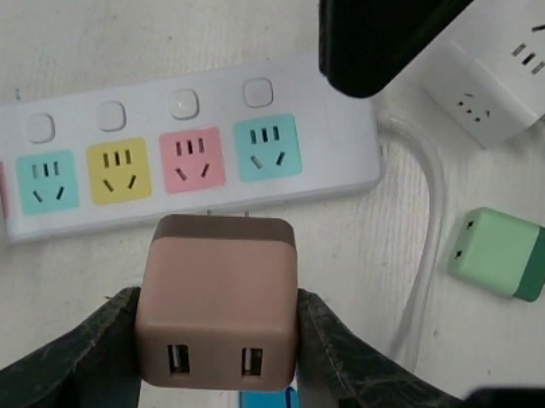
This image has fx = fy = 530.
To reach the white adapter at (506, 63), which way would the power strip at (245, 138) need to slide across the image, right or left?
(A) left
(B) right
(B) right

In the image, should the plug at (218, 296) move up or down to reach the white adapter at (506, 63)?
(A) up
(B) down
(A) up

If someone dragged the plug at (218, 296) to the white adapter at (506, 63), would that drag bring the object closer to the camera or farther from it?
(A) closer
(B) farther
(B) farther

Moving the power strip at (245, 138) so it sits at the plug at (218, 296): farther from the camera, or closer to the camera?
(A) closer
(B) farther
(A) closer

